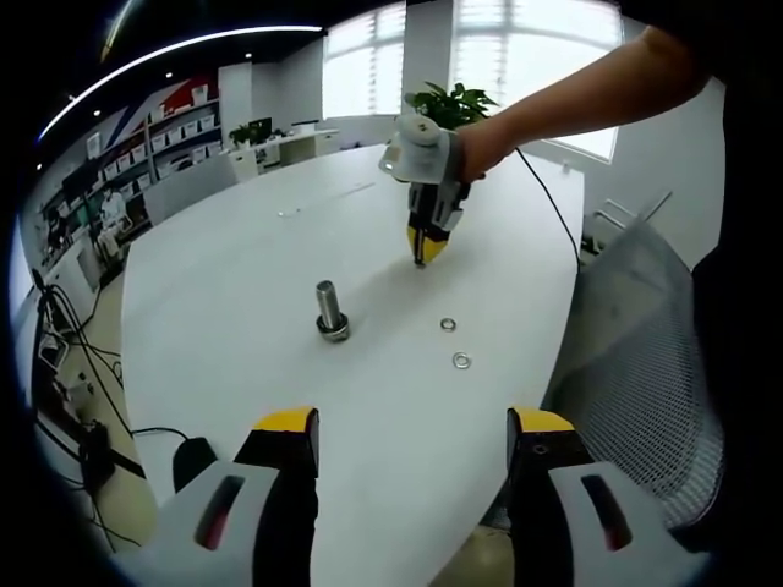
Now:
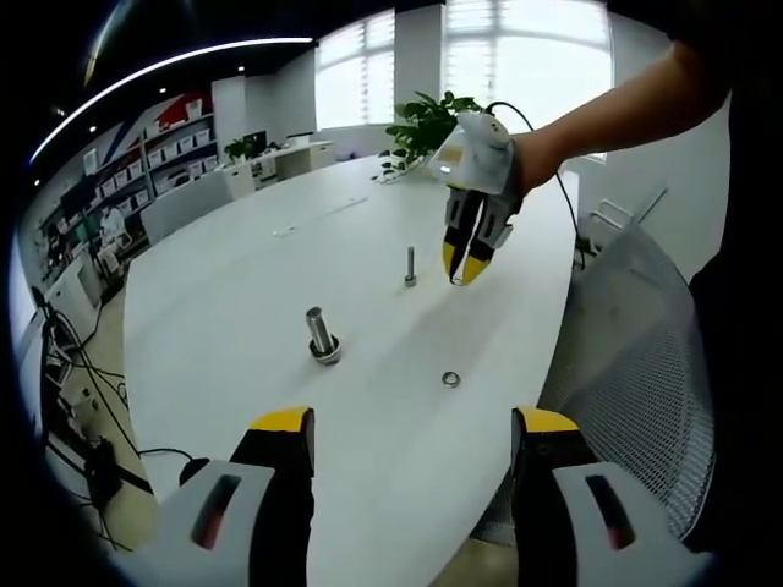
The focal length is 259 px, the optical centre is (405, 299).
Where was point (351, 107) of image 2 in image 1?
[359, 96]
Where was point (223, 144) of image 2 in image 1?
[227, 130]
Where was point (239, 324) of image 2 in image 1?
[242, 301]
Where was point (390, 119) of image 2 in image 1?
[397, 110]
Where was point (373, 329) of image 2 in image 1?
[382, 308]
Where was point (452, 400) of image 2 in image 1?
[463, 381]
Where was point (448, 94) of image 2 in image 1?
[458, 86]
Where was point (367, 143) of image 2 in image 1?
[373, 133]
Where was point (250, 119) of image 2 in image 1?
[255, 105]
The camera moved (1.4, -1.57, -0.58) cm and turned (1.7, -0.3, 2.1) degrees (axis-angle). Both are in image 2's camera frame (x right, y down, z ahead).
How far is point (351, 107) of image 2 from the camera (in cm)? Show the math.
Match in image 1: (359, 96)
Lens distortion: too large to triangulate
Depth by eye ≈ 298.0 cm
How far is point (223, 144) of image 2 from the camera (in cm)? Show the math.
Match in image 1: (227, 130)
Lens distortion: too large to triangulate
Depth by eye ≈ 288.5 cm
